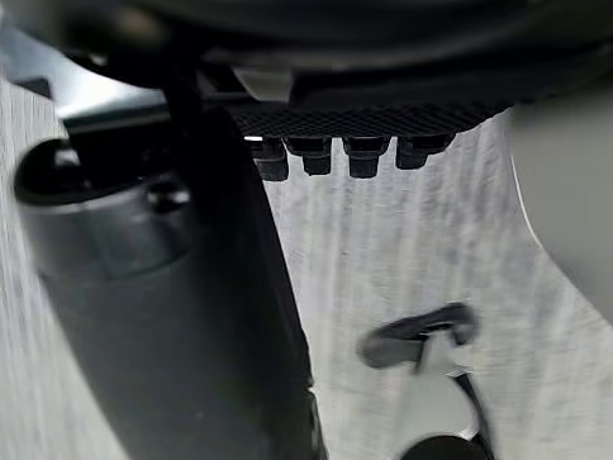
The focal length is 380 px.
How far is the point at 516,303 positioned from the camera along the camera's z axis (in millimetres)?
578

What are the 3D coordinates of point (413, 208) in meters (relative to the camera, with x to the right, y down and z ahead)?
(0.167, -0.034, 0.590)

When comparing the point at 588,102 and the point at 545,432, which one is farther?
the point at 545,432

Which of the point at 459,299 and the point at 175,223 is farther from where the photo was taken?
the point at 459,299

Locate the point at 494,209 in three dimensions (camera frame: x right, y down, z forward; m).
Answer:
(0.288, -0.031, 0.567)

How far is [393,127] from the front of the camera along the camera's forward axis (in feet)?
0.251

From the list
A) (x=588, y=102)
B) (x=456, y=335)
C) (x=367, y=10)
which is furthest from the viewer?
(x=456, y=335)

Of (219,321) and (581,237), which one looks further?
(581,237)

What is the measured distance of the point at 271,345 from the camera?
0.201ft

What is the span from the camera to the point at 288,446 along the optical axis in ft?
0.215

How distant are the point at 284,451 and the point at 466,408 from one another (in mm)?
383

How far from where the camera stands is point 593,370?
22.44 inches

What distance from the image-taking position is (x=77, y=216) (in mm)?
48

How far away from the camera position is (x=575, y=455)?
1.950ft

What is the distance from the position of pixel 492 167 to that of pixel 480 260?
143mm

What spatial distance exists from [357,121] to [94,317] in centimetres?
5.4

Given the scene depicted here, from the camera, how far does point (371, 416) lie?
649 mm

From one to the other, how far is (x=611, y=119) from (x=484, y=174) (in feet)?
1.531

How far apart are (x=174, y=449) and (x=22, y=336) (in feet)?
2.955

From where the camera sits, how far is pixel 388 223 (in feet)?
1.972

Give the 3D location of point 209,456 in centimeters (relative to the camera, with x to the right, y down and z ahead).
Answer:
(-1.6, 3.8, 6.3)

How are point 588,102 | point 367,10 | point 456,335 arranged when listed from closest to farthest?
point 367,10
point 588,102
point 456,335

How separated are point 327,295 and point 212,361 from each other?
0.588 metres
